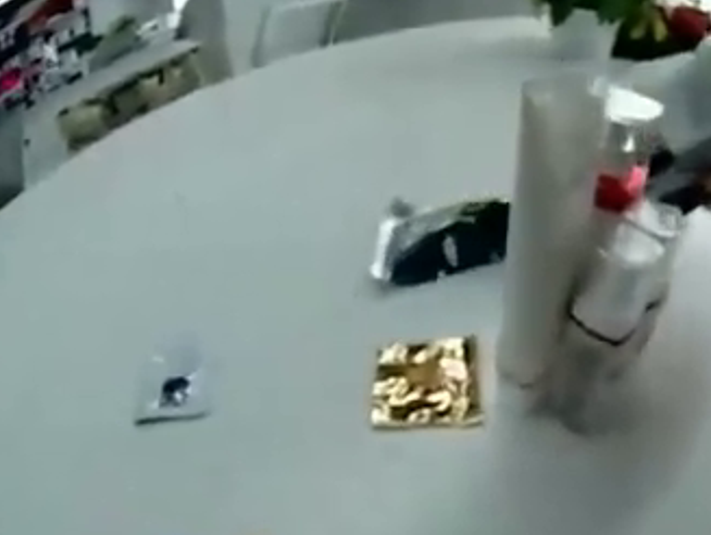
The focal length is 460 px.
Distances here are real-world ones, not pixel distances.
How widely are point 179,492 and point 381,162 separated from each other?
385 mm

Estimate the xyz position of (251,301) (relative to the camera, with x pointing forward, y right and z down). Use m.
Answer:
(0.355, -0.082, 0.023)

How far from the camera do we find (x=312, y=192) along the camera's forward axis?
473 mm

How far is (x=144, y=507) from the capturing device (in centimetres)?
23.2

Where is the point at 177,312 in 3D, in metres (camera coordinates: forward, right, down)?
(0.364, -0.150, 0.030)

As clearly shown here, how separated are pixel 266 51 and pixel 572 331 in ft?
3.73

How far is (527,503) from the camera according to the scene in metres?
0.20

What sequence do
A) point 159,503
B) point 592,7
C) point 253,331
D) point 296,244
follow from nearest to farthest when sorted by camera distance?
point 159,503 < point 253,331 < point 296,244 < point 592,7

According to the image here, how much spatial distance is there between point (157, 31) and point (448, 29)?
362.8cm

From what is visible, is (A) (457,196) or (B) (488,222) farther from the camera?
(A) (457,196)

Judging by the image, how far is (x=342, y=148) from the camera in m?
0.55

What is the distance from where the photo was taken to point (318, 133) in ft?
1.99

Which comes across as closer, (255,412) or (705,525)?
(705,525)

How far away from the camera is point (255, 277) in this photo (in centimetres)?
37.8

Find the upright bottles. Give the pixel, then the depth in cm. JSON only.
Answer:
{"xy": [585, 266], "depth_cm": 17.3}

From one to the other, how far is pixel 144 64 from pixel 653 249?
7.979ft

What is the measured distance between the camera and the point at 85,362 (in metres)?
0.34

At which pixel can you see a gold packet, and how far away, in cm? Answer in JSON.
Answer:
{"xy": [429, 381], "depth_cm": 26.6}

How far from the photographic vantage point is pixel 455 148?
514 mm
